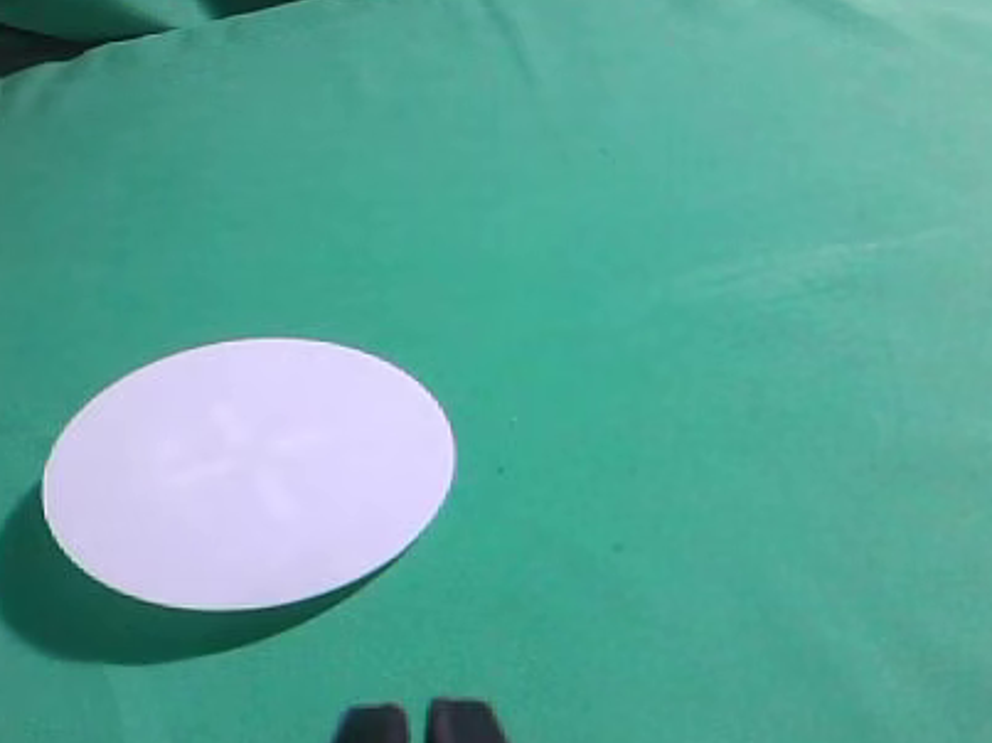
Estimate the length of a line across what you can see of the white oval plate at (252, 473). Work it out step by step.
Physical size ≈ 11.9 cm
Opposite edges: (42, 500), (457, 449)
Size in pixels = sqrt((457 - 42)^2 + (500 - 449)^2) = 418 px
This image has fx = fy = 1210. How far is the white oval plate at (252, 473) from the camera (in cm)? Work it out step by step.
Depth = focal length * physical size / size in pixels = 1210 * 11.9 / 418 = 34.4 cm
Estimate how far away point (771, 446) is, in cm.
32.8
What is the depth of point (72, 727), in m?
0.30
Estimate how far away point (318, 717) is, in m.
0.28
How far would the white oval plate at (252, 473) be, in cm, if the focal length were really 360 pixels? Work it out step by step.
Depth = focal length * physical size / size in pixels = 360 * 11.9 / 418 = 10.2 cm
